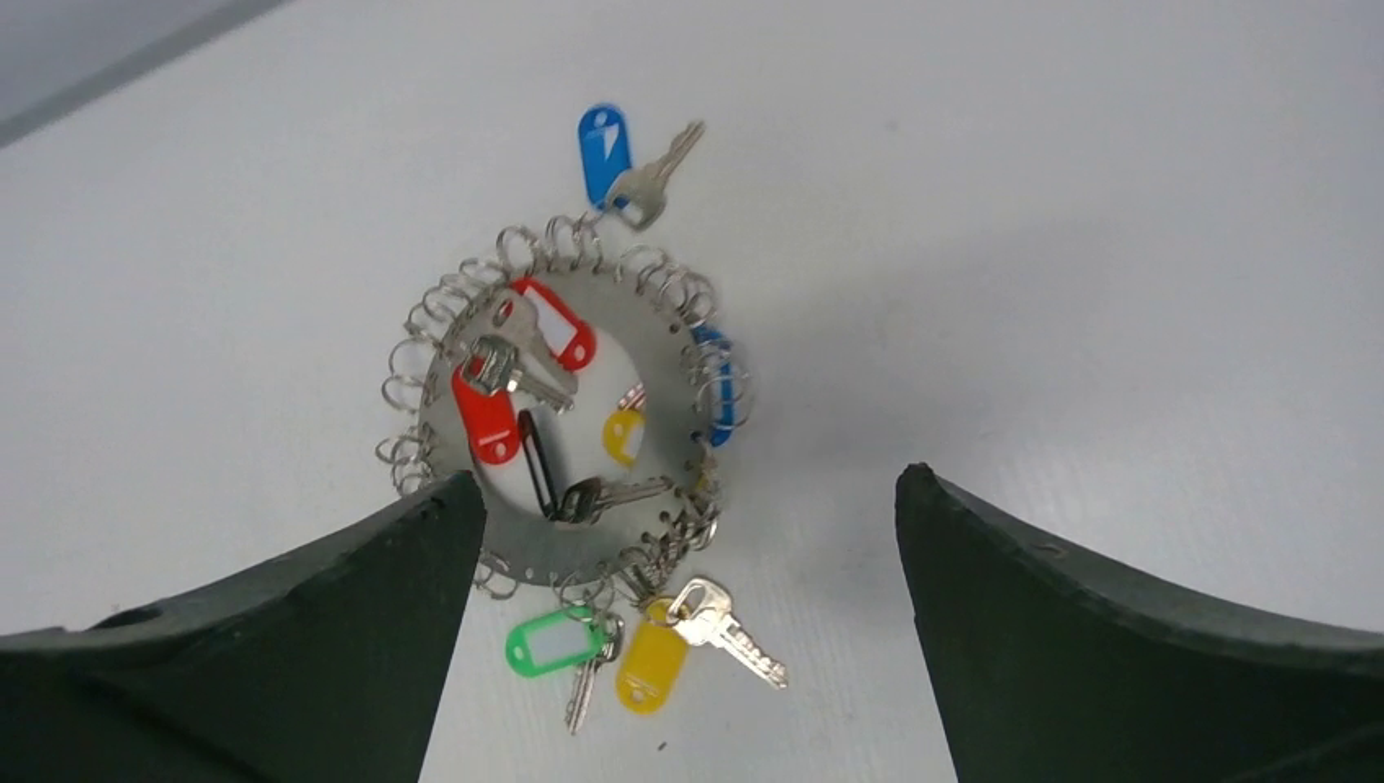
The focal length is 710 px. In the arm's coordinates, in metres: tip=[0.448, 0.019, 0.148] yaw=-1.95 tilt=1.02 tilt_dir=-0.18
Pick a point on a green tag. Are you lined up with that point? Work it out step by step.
Green tag: pixel (555, 643)
Spot straight below the gripper: (792, 477)
Gap right in the picture ≈ -0.101 m
Gap up in the picture ≈ -0.069 m
Picture right, in the arm's axes = (cos(yaw), sin(yaw)) = (cos(-1.95), sin(-1.95)) = (-0.370, -0.929)
Picture up, in the arm's axes = (-sin(yaw), cos(yaw)) = (0.929, -0.370)
Move = gap right * picture right + gap up * picture up = -0.101 * (-0.370, -0.929) + (-0.069) * (0.929, -0.370) = (-0.027, 0.119) m
Goal = tip + move = (0.448, 0.019) + (-0.027, 0.119) = (0.421, 0.138) m
Length of the move = sqrt((-0.027)^2 + 0.119^2) = 0.122 m
Lined up (within 0.02 m)? 0.122 >= 0.02, so no
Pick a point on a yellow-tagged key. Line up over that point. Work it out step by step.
Yellow-tagged key: pixel (655, 653)
Spot straight below the gripper: (792, 477)
Gap right in the picture ≈ -0.056 m
Gap up in the picture ≈ -0.070 m
Picture right, in the arm's axes = (cos(yaw), sin(yaw)) = (cos(-1.95), sin(-1.95)) = (-0.370, -0.929)
Picture up, in the arm's axes = (-sin(yaw), cos(yaw)) = (0.929, -0.370)
Move = gap right * picture right + gap up * picture up = -0.056 * (-0.370, -0.929) + (-0.070) * (0.929, -0.370) = (-0.044, 0.078) m
Goal = tip + move = (0.448, 0.019) + (-0.044, 0.078) = (0.404, 0.097) m
Length of the move = sqrt((-0.044)^2 + 0.078^2) = 0.090 m
Lined up already (within 0.02 m)? 0.090 >= 0.02, so no
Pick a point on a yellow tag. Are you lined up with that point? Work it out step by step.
Yellow tag: pixel (622, 433)
Spot straight below the gripper: (792, 477)
Gap right in the picture ≈ -0.069 m
Gap up in the picture ≈ 0.019 m
Picture right, in the arm's axes = (cos(yaw), sin(yaw)) = (cos(-1.95), sin(-1.95)) = (-0.370, -0.929)
Picture up, in the arm's axes = (-sin(yaw), cos(yaw)) = (0.929, -0.370)
Move = gap right * picture right + gap up * picture up = -0.069 * (-0.370, -0.929) + 0.019 * (0.929, -0.370) = (0.043, 0.057) m
Goal = tip + move = (0.448, 0.019) + (0.043, 0.057) = (0.491, 0.076) m
Length of the move = sqrt(0.043^2 + 0.057^2) = 0.071 m
Lined up (within 0.02 m)? 0.071 >= 0.02, so no
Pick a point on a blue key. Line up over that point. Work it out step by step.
Blue key: pixel (603, 134)
Spot straight below the gripper: (792, 477)
Gap right in the picture ≈ -0.079 m
Gap up in the picture ≈ 0.148 m
Picture right, in the arm's axes = (cos(yaw), sin(yaw)) = (cos(-1.95), sin(-1.95)) = (-0.370, -0.929)
Picture up, in the arm's axes = (-sin(yaw), cos(yaw)) = (0.929, -0.370)
Move = gap right * picture right + gap up * picture up = -0.079 * (-0.370, -0.929) + 0.148 * (0.929, -0.370) = (0.167, 0.019) m
Goal = tip + move = (0.448, 0.019) + (0.167, 0.019) = (0.615, 0.038) m
Length of the move = sqrt(0.167^2 + 0.019^2) = 0.168 m
Lined up already (within 0.02 m)? 0.168 >= 0.02, so no
